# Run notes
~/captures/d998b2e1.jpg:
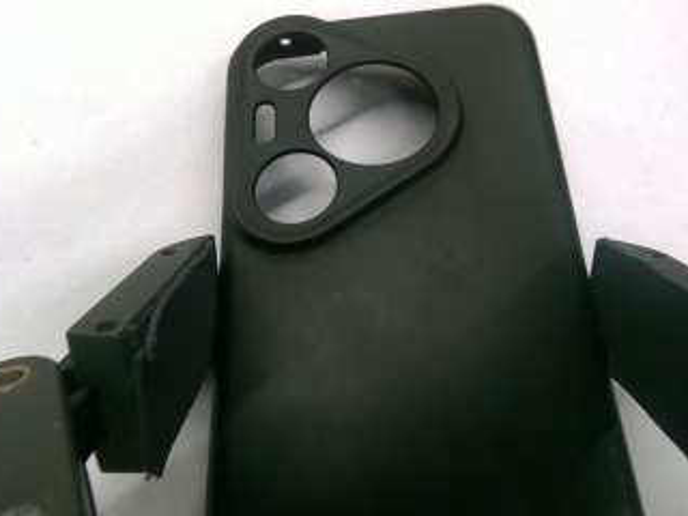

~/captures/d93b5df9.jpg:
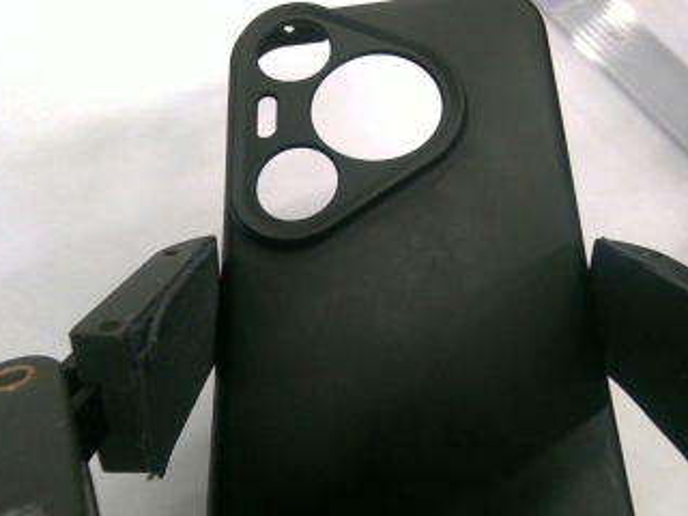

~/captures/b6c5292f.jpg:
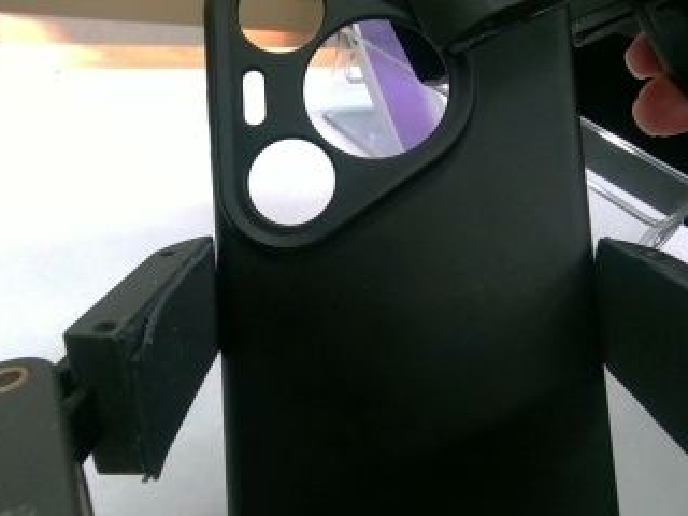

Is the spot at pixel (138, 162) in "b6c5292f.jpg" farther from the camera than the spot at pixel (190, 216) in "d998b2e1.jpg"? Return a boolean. True
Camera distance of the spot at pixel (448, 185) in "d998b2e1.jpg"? 93 millimeters.
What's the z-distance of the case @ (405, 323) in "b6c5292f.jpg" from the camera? 87 millimeters.
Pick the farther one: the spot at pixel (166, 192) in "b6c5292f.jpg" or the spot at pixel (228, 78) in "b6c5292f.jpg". The spot at pixel (166, 192) in "b6c5292f.jpg".
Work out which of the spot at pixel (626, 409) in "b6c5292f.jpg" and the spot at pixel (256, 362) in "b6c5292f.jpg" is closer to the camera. The spot at pixel (256, 362) in "b6c5292f.jpg".
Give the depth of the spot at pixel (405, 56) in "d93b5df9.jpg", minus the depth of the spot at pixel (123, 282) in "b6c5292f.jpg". 25 millimeters.
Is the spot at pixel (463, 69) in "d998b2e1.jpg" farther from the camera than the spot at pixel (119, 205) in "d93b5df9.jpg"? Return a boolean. False
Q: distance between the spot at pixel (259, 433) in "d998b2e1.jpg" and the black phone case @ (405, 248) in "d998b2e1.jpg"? 43 millimeters.
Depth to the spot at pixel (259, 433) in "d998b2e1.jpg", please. 81 millimeters.
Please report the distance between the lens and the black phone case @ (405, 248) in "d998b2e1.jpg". 89 millimeters.
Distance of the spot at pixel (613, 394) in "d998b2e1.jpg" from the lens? 83 millimeters.
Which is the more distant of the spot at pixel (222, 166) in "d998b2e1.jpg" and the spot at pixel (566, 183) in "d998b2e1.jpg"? The spot at pixel (222, 166) in "d998b2e1.jpg".
